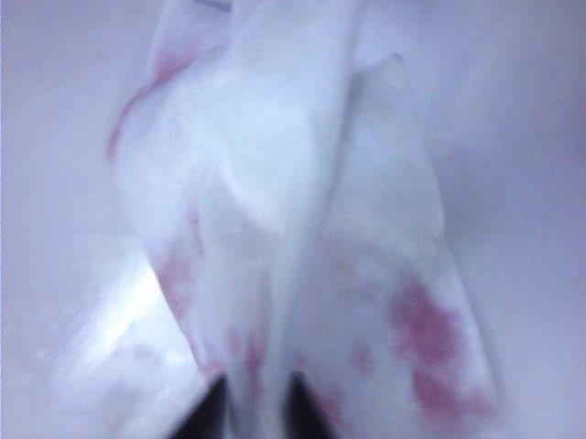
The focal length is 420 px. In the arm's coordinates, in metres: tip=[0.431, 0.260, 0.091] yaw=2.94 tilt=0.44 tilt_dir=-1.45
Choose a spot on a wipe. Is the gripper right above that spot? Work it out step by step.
Wipe: pixel (302, 229)
Going straight down, the gripper lands at: (298, 302)
Gap right in the picture ≈ 0.001 m
Gap up in the picture ≈ 0.027 m
Picture right, in the arm's axes = (cos(yaw), sin(yaw)) = (cos(2.94), sin(2.94)) = (-0.980, 0.200)
Picture up, in the arm's axes = (-sin(yaw), cos(yaw)) = (-0.200, -0.980)
Move = gap right × picture right + gap up × picture up = 0.001 × (-0.980, 0.200) + 0.027 × (-0.200, -0.980) = (-0.006, -0.026) m
Target = tip + move = (0.431, 0.260) + (-0.006, -0.026) = (0.425, 0.234) m
Length of the move = √((-0.006)² + (-0.026)²) = 0.027 m
Lined up (within 0.02 m)? 0.027 ≥ 0.02, so no
